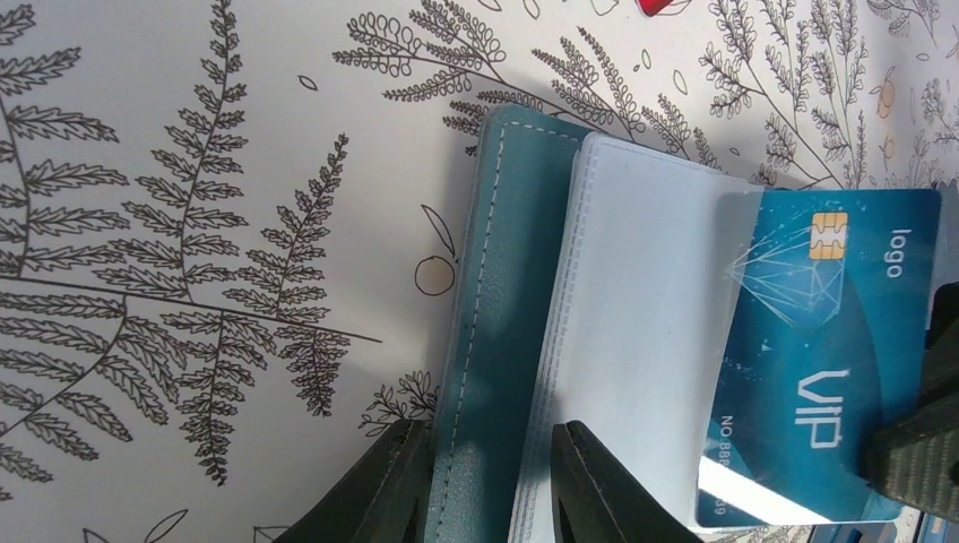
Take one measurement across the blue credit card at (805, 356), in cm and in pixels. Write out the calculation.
Physical size ≈ 4.7 cm
Endpoints: (727, 345), (920, 373)
Size in pixels = sqrt((920 - 727)^2 + (373 - 345)^2) = 195 px
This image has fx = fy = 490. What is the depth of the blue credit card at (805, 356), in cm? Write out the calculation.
Depth = focal length * physical size / size in pixels = 490 * 4.7 / 195 = 11.8 cm
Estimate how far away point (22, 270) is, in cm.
6.6
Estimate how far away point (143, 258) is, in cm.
7.2
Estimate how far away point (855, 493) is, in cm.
12.5
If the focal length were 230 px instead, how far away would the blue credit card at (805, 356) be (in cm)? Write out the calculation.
Depth = focal length * physical size / size in pixels = 230 * 4.7 / 195 = 5.5 cm
